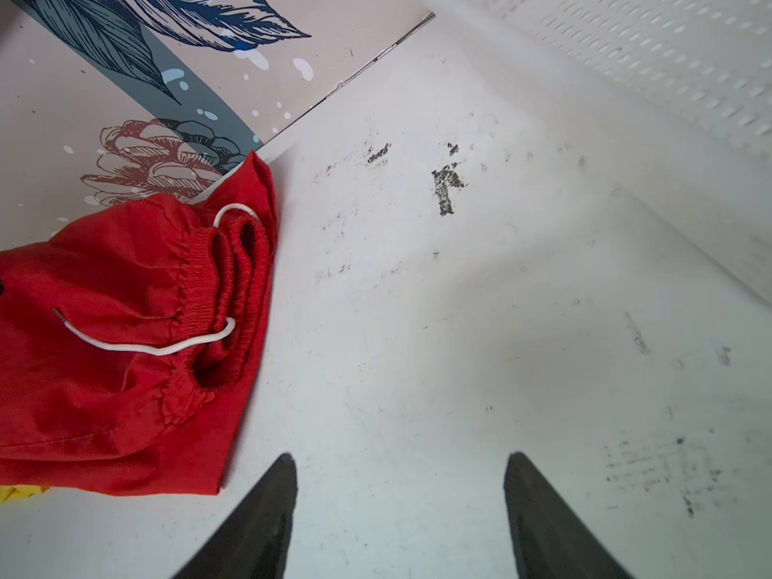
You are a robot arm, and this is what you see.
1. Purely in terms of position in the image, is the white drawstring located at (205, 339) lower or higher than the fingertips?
Higher.
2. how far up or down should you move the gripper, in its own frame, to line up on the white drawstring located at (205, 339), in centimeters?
7.8 cm down.
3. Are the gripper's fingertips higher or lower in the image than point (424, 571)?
Higher.
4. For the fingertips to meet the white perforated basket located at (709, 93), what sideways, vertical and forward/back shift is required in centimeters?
18.1 cm right, 9.2 cm up, 15.3 cm forward.
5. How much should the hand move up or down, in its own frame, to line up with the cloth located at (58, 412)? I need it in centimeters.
12.2 cm down.
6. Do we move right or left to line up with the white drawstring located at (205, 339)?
Left.
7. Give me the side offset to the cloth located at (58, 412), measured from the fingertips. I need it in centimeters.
27.5 cm left.
